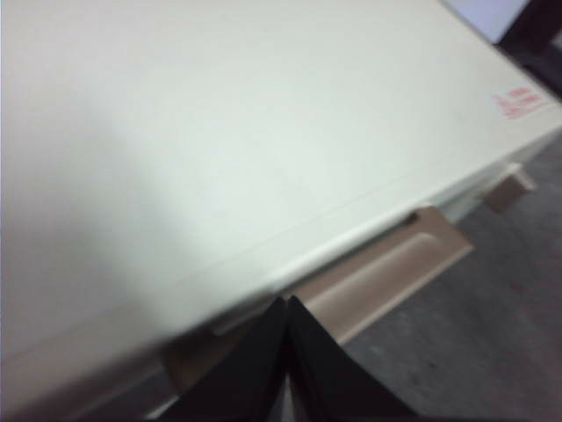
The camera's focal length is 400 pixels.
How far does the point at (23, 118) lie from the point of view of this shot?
13.8 cm, roughly.
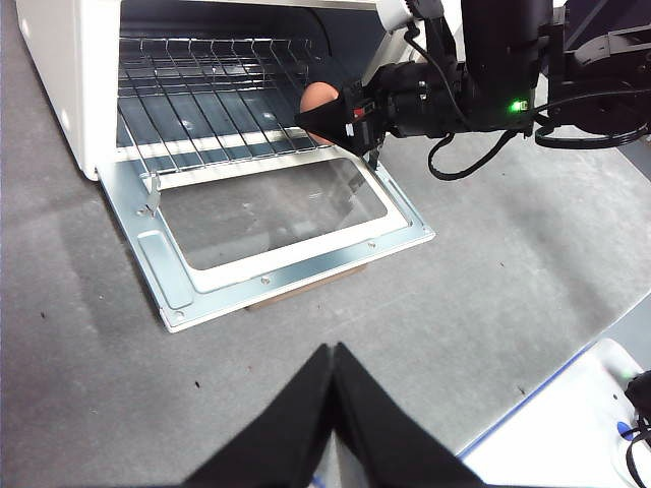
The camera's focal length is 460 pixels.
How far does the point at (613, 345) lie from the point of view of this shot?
56.7 cm, roughly.
